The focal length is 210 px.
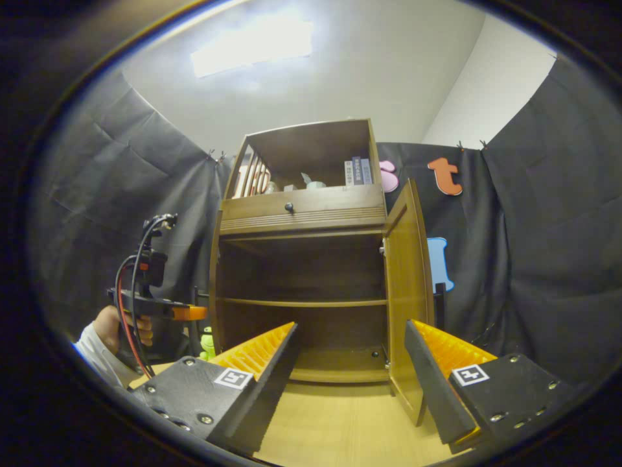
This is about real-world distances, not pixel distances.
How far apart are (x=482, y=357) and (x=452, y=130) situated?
2.05m

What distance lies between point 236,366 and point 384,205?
1.785 feet

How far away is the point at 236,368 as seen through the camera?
8.4 cm

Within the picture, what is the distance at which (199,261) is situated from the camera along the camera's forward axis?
918 millimetres

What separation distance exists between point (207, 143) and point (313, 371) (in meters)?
2.66

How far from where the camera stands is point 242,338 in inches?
23.08

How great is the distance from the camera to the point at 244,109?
1.70 m

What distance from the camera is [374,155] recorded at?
2.190 feet

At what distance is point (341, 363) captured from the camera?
0.50m

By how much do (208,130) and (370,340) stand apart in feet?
8.49

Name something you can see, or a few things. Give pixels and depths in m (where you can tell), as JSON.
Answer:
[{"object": "wooden shoe cabinet", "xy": [301, 210], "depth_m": 0.592}, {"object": "wooden floor board", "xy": [337, 421]}]

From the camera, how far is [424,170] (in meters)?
0.98

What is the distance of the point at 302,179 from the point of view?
1.07 metres

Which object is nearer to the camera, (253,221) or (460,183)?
(253,221)

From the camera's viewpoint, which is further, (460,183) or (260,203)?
(460,183)

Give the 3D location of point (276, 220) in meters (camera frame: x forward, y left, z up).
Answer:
(0.595, 0.099, 0.041)

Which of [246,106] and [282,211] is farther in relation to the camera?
[246,106]

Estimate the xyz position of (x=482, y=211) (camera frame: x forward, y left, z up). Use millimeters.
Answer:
(787, -863, 137)
